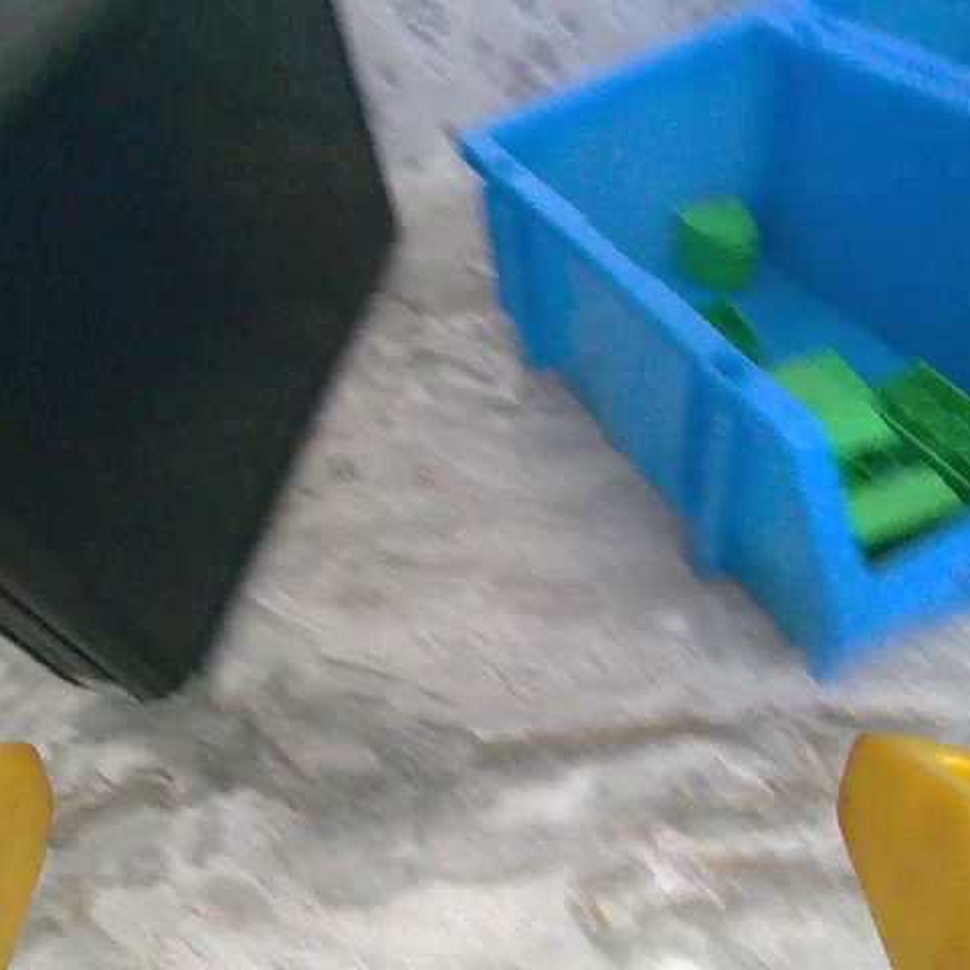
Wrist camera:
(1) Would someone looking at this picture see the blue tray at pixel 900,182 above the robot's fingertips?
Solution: Yes.
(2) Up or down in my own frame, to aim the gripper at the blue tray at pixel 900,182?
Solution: Go up.
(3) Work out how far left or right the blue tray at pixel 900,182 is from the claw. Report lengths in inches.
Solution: Approximately 7.2 inches to the right.
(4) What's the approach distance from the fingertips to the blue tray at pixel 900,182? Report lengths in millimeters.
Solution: 265 millimeters forward.
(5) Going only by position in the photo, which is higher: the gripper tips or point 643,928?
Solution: The gripper tips are higher in the photo.
